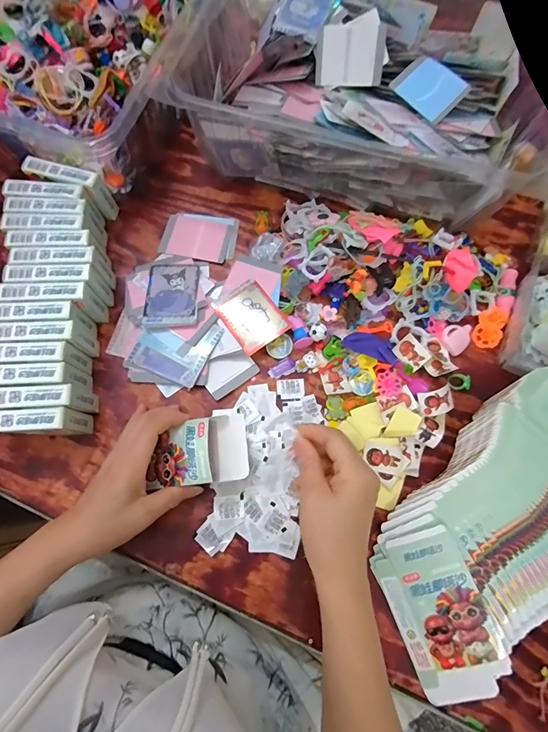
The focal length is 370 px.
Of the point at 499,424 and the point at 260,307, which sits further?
the point at 260,307

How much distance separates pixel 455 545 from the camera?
0.35 m

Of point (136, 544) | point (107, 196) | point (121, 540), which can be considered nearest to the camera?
point (121, 540)

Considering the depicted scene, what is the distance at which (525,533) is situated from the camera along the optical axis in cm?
35.2

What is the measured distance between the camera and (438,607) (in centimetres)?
35.5

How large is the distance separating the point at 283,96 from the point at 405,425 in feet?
1.46

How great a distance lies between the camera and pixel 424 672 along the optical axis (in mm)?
355

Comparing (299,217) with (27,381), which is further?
(299,217)

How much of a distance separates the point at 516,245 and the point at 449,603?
0.45m

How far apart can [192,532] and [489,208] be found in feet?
1.63

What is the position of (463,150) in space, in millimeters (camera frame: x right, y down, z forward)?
(246, -278, 483)

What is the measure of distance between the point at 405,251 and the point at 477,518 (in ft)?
1.03

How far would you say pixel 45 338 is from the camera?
0.39 metres

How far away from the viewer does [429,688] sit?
354mm

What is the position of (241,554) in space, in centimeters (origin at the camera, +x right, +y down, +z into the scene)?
(-3.3, 19.4, 38.6)

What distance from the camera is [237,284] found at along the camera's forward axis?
1.531 ft

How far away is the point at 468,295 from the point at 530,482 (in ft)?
0.74

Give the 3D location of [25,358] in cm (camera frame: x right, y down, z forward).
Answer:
(-25.2, -0.7, 37.8)

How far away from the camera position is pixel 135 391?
43.5cm

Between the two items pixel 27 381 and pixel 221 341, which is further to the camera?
pixel 221 341

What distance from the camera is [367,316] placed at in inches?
18.18

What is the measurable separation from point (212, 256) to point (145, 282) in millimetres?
92

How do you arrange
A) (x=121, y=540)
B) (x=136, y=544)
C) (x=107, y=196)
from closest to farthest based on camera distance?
1. (x=121, y=540)
2. (x=136, y=544)
3. (x=107, y=196)
